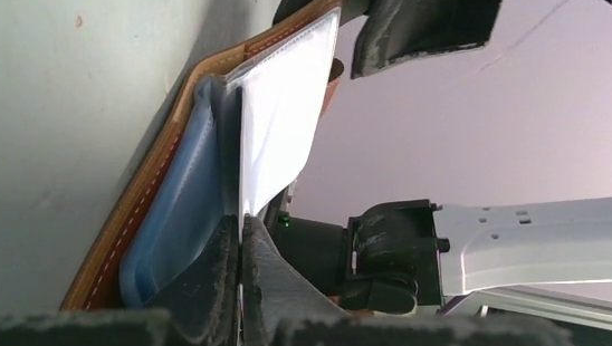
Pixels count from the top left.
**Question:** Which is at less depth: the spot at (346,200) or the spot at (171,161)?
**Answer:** The spot at (171,161), by the look of it.

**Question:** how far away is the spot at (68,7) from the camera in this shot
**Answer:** Somewhere near 69 mm.

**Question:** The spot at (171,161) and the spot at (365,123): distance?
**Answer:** ~610 mm

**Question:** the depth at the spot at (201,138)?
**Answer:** The spot at (201,138) sits about 126 mm away.

